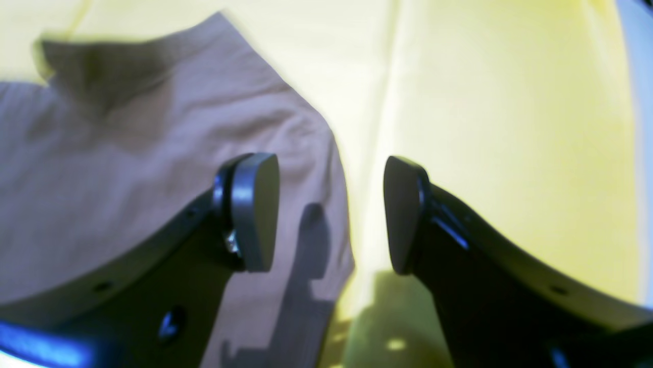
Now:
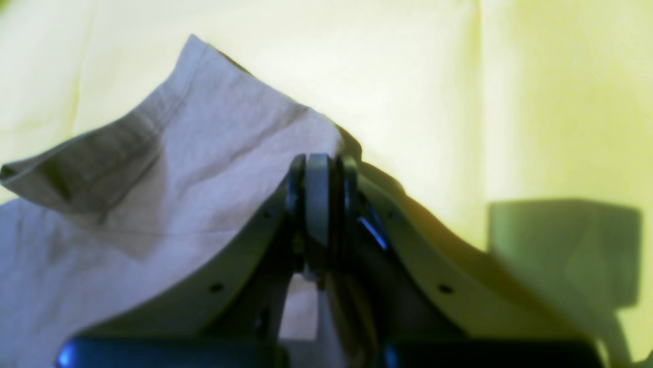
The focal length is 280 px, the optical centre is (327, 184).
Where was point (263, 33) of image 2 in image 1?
[265, 33]
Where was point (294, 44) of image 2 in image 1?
[285, 49]
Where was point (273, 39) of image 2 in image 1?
[271, 39]
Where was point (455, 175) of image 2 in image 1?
[365, 149]
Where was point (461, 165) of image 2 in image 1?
[369, 145]
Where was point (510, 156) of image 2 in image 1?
[392, 146]
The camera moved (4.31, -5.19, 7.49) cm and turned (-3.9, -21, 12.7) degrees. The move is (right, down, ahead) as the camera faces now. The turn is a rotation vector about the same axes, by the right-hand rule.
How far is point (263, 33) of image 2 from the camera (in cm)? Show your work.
Same point in image 1: (265, 33)
Lens distortion: small
Without the rotation = (265, 33) rotated by (3.9, 21, -12.7) degrees = (334, 20)
Parallax in x = 334 - 263 = 71 px
Pixels from centre = 334 - 327 = 7 px
Depth = (focal length * move right - pixels from centre * move ahead) / parallax = (280 * 4.31 - 7 * 7.49) / 71 = (1206.8 - 52.43) / 71 = 1154.37 / 71 = 16.3 cm
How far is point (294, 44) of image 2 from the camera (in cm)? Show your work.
Same point in image 1: (285, 49)
Lens distortion: small
Without the rotation = (285, 49) rotated by (3.9, 21, -12.7) degrees = (356, 27)
Parallax in x = 356 - 294 = 62 px
Pixels from centre = 356 - 327 = 29 px
Depth = (focal length * move right - pixels from centre * move ahead) / parallax = (280 * 4.31 - 29 * 7.49) / 62 = (1206.8 - 217.21) / 62 = 989.59 / 62 = 16.0 cm
